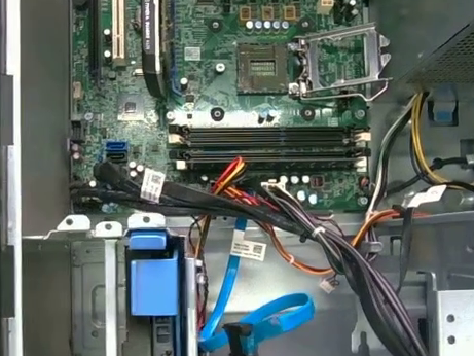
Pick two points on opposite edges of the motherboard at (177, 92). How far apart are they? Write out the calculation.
True size ≈ 24.2 cm
Opposite edges: (72, 91), (373, 95)
Apparent size = √((373 − 72)² + (95 − 91)²) = 301 px
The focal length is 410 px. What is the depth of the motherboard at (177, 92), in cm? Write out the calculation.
Distance = focal length × true size ÷ apparent size = 410 × 24.2 ÷ 301 = 33.0 cm
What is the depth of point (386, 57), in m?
0.311
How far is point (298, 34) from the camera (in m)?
0.338
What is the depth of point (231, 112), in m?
0.338
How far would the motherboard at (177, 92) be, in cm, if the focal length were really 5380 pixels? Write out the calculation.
Distance = focal length × true size ÷ apparent size = 5380 × 24.2 ÷ 301 = 432.5 cm
